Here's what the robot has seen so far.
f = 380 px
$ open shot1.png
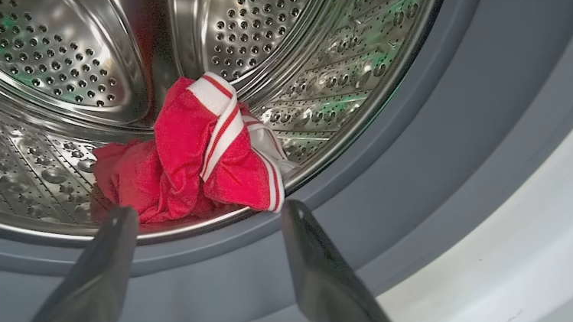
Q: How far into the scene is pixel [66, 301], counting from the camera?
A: Approximately 2.6 in.
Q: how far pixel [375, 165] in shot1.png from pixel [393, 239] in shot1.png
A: Approximately 1.6 in.
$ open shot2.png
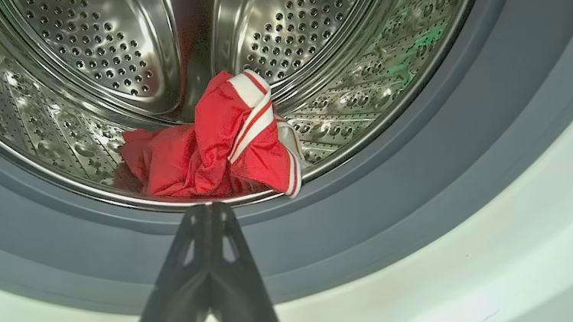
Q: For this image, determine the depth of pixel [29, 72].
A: Approximately 16.3 in.
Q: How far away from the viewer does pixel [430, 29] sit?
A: Approximately 15.0 in.
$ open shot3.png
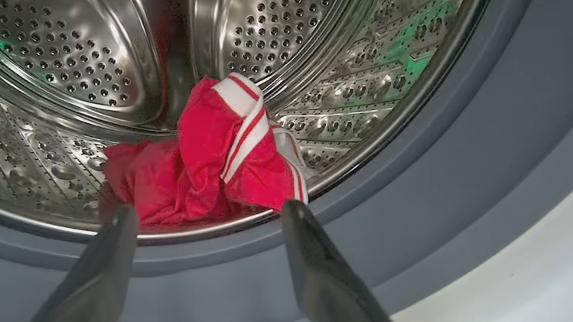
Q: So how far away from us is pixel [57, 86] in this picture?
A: Approximately 16.7 in.
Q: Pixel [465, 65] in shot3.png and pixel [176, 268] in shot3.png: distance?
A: Approximately 7.1 in.
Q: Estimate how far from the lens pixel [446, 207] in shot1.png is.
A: Approximately 6.2 in.
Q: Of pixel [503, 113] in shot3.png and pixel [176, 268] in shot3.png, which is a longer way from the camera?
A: Pixel [176, 268] in shot3.png.
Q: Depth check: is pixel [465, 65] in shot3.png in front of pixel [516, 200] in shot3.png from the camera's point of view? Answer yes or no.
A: No.
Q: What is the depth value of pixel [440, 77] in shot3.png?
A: Approximately 8.1 in.
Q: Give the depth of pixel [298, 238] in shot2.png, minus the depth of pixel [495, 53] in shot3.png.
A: 1.7 in.
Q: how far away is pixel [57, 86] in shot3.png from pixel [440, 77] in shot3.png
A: Approximately 16.8 in.
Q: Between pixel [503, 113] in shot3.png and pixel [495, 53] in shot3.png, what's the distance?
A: Approximately 1.2 in.
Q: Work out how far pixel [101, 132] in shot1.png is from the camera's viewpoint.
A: Approximately 18.3 in.
